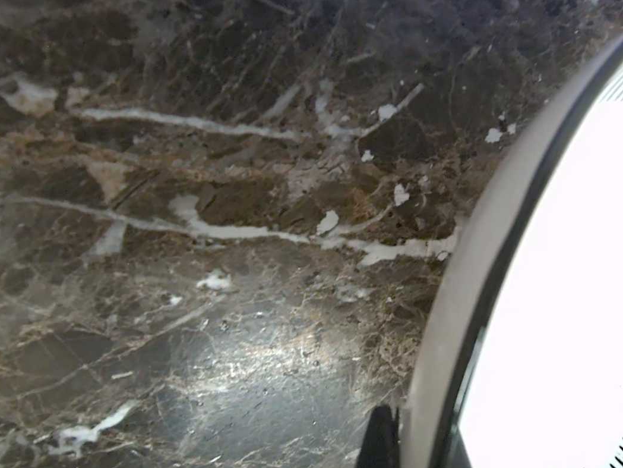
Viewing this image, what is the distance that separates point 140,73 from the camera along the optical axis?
0.581 ft

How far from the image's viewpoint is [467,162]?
0.663ft

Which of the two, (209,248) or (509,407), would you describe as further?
(209,248)

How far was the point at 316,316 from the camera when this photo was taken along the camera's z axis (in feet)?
0.664

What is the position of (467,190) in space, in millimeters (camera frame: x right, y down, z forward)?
(85, -22, 205)

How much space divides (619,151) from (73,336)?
0.718 feet

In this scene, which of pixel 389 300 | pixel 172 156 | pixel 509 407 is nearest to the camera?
pixel 509 407

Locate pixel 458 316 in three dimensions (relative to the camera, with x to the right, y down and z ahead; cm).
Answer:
(2.4, 1.2, 6.2)

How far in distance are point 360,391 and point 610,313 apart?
0.126 meters

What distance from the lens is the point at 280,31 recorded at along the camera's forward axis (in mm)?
181

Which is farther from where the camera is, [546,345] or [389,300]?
[389,300]

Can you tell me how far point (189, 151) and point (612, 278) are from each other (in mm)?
185

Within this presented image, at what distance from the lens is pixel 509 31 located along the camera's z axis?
0.195 meters

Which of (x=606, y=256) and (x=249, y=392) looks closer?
(x=606, y=256)

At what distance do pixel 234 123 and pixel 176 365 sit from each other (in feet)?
0.330

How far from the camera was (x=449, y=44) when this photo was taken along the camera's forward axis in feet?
0.629

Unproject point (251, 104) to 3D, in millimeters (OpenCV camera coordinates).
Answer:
(-24, -53, 184)

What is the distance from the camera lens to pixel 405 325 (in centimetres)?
21.0

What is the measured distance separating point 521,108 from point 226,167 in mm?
158

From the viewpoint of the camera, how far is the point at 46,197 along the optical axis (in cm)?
18.0

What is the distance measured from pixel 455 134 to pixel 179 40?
0.132 m

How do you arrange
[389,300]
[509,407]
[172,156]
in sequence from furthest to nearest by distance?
[389,300] → [172,156] → [509,407]

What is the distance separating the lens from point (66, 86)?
0.175 metres
